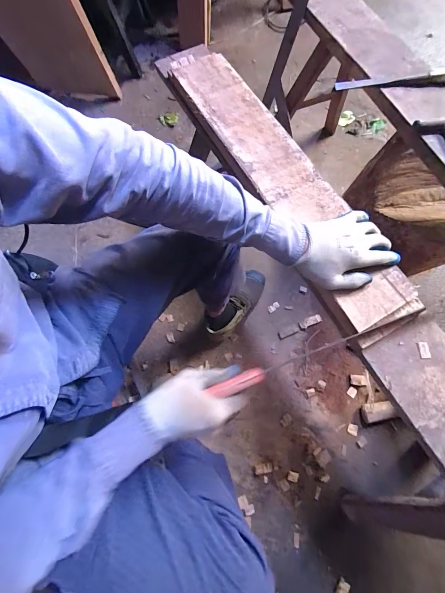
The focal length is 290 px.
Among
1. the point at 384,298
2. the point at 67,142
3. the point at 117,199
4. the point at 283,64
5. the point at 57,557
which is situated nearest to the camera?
the point at 67,142

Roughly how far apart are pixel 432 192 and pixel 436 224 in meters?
0.161

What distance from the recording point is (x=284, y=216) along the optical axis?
0.467 meters

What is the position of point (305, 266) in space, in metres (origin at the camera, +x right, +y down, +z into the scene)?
(0.122, -0.049, 0.417)

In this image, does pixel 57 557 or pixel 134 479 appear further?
pixel 134 479

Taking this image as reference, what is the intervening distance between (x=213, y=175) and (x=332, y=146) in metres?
0.973

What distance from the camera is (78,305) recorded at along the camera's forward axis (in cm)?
48.1

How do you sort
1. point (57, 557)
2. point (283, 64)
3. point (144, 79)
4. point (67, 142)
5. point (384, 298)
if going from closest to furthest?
point (67, 142)
point (57, 557)
point (384, 298)
point (283, 64)
point (144, 79)

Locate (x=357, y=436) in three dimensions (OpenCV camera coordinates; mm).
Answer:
(373, 371, 855)

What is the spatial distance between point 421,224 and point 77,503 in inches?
30.54

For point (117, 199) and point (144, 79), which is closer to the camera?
point (117, 199)

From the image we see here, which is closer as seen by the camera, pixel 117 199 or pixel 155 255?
pixel 117 199

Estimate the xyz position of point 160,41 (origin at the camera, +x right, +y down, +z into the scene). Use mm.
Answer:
(-294, -1202, 1203)

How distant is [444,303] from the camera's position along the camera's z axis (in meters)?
0.940

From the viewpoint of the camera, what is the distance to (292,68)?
1.220m

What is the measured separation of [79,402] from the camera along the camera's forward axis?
43.8cm

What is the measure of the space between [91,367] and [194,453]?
307 mm

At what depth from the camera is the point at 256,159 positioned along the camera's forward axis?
0.498 meters

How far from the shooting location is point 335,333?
0.919 meters

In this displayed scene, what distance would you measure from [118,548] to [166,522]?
0.207ft

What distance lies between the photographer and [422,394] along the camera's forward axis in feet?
1.439

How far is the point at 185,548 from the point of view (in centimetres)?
45.4

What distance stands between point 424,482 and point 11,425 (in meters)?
0.926
